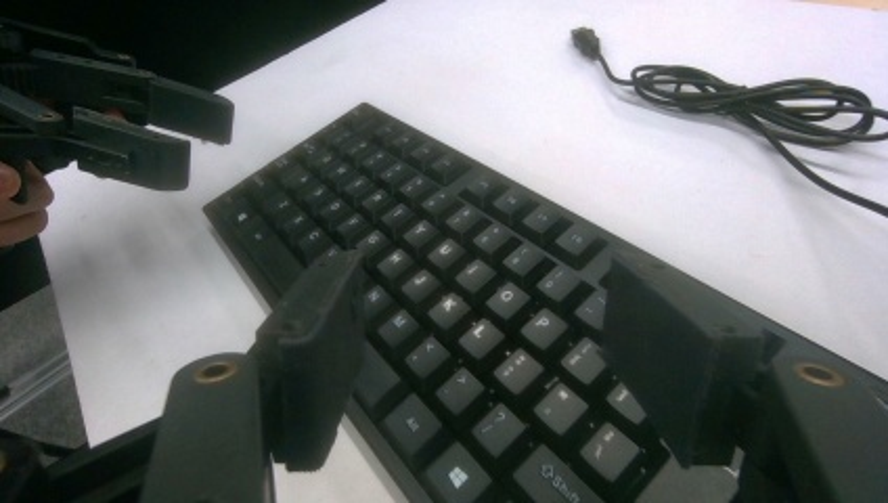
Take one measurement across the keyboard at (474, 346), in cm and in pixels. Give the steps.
Actual size ≈ 12.8 cm
Endpoints: (358, 430), (622, 241)
Size in the image = √((622 - 358)² + (430 - 241)²) = 325 px
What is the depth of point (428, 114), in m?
0.324
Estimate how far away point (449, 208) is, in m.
0.222
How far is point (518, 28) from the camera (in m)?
0.386
